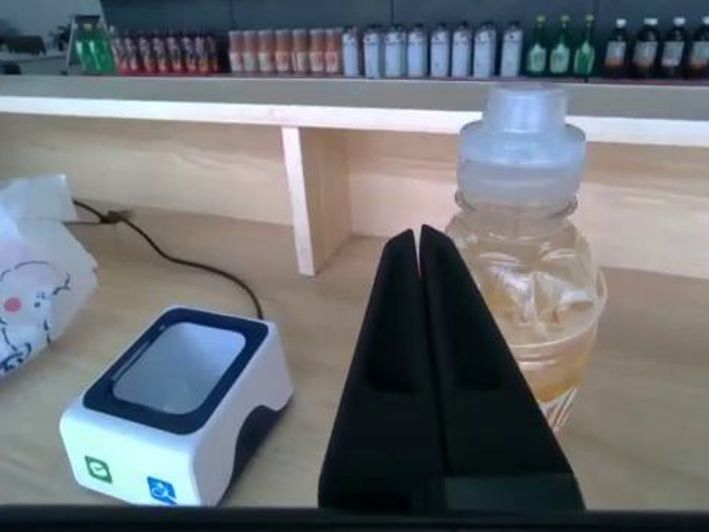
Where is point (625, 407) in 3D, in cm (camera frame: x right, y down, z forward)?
(19.2, 10.0, 32.6)

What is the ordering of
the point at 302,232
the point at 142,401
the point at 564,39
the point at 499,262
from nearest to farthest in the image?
the point at 499,262 → the point at 142,401 → the point at 302,232 → the point at 564,39

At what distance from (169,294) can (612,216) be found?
44.0 cm

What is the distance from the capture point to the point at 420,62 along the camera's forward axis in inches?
72.07

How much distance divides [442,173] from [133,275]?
0.347 meters

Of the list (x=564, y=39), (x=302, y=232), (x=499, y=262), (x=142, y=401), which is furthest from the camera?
(x=564, y=39)

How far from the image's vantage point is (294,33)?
1959mm

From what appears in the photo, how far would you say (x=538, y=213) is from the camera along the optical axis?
132 millimetres

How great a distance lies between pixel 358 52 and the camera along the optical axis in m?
1.925

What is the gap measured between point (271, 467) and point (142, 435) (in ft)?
0.274

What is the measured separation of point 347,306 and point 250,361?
16.8 centimetres

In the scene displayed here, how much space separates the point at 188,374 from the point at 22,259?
0.706ft

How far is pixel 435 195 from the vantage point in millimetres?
510

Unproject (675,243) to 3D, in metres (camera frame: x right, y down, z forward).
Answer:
(0.306, -0.022, 0.434)

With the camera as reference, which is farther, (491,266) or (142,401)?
(142,401)

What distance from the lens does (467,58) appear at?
1.686m

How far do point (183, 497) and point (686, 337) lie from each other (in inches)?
15.44

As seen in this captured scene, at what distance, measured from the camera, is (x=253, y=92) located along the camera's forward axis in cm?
49.0

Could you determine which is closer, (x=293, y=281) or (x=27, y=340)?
(x=27, y=340)

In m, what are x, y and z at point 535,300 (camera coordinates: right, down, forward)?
(0.056, 0.011, 0.144)

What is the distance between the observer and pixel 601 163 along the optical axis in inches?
16.59

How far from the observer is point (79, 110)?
0.522 m

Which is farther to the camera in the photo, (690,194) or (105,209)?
(105,209)
